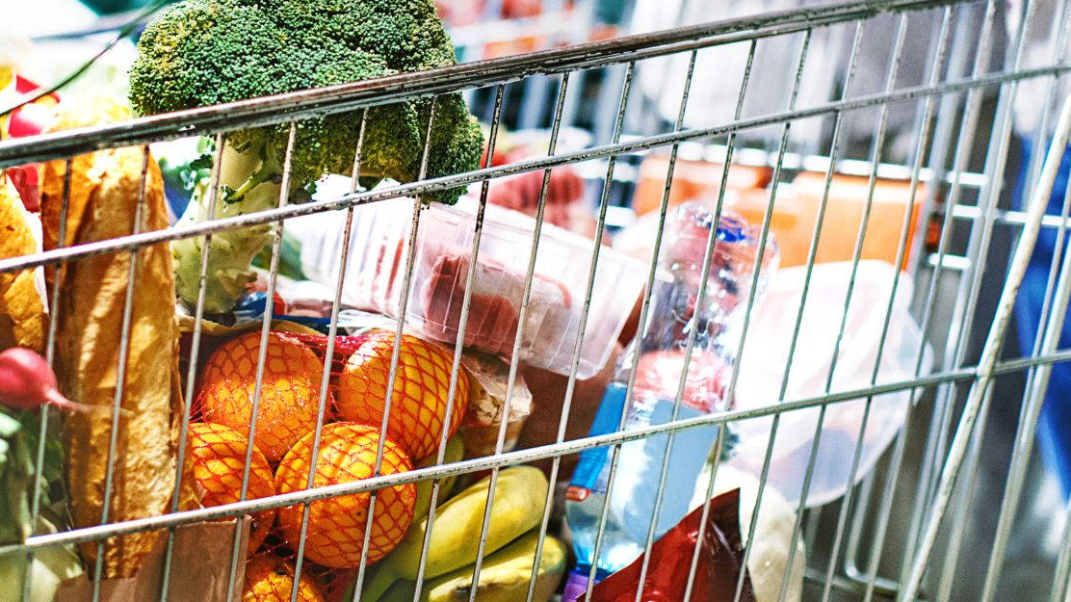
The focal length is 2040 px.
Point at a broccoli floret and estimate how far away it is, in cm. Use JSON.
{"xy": [291, 53], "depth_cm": 108.6}
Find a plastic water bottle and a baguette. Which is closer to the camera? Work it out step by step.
Plastic water bottle: pixel (665, 393), depth ≈ 125.6 cm
Baguette: pixel (104, 371), depth ≈ 104.0 cm
Comparison: 104.0 < 125.6
Closer to the camera: baguette
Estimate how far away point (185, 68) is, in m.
1.081
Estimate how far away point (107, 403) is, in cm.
103.9
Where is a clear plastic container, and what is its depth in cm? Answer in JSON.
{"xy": [478, 278], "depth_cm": 115.6}
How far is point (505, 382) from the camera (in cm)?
116.0
